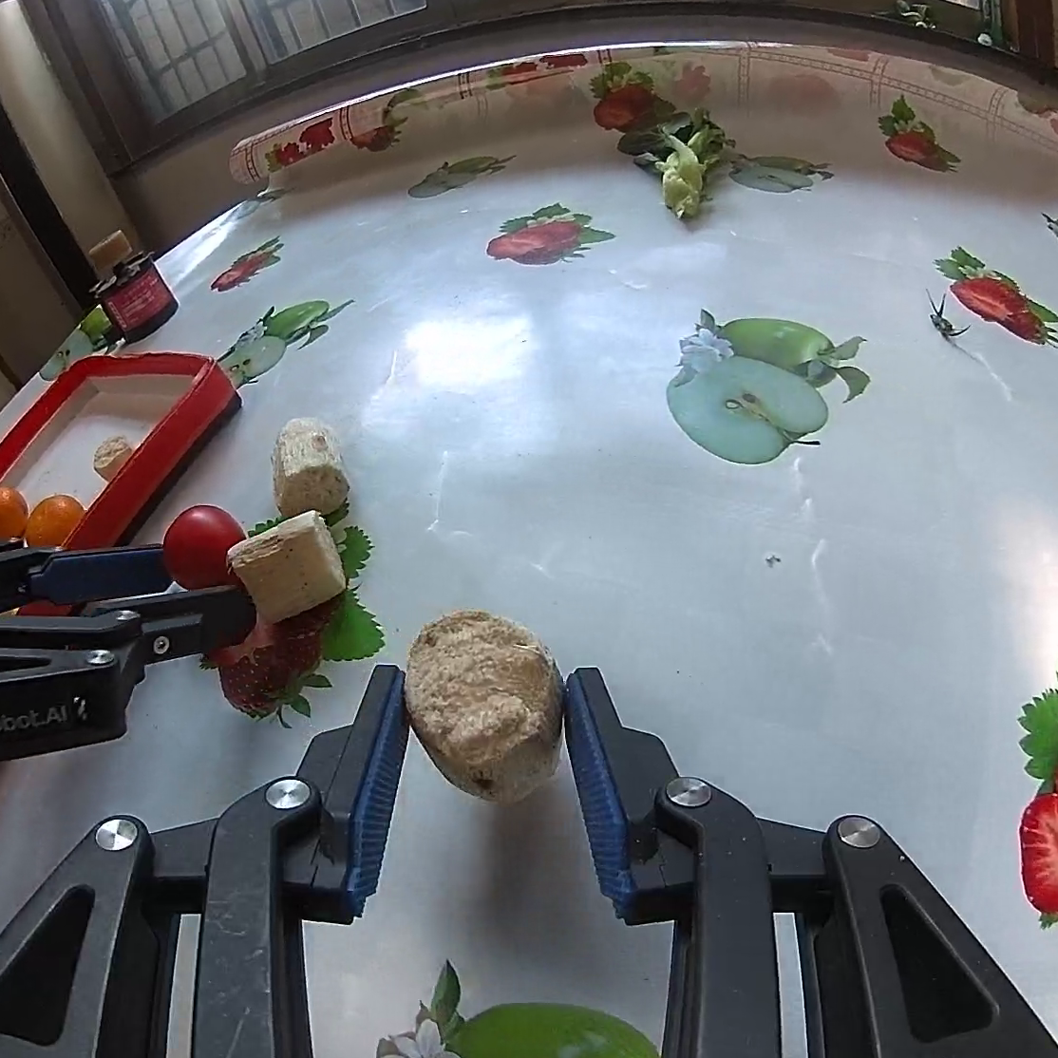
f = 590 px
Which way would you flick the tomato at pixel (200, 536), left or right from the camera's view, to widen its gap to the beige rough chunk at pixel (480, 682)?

Left.

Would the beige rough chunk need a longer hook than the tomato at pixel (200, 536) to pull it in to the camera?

No.

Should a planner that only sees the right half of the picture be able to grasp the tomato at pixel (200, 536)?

No.

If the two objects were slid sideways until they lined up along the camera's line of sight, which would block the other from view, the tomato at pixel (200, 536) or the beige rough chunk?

The beige rough chunk.

